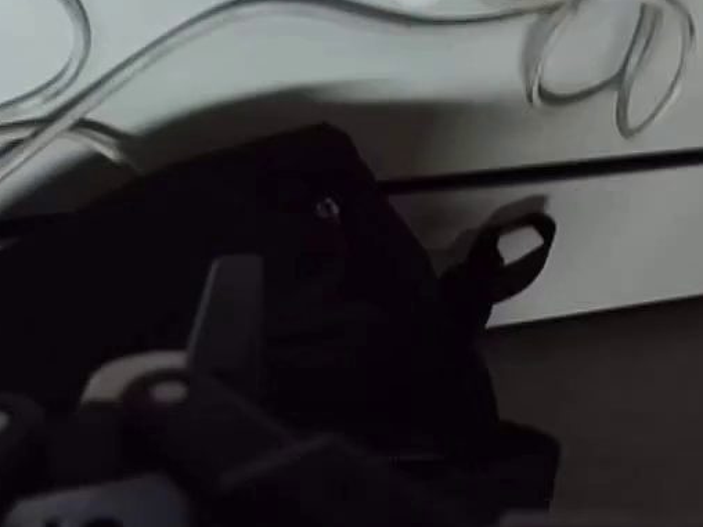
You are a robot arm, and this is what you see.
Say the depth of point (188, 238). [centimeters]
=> Somewhere near 61.6cm.
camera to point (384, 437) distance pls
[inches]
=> 24.0in, roughly.
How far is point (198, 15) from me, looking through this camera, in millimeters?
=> I'd estimate 615mm.
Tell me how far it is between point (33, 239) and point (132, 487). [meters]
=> The distance is about 0.553m.
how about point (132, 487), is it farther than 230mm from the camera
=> No.
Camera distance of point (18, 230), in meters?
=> It's 0.675m away.
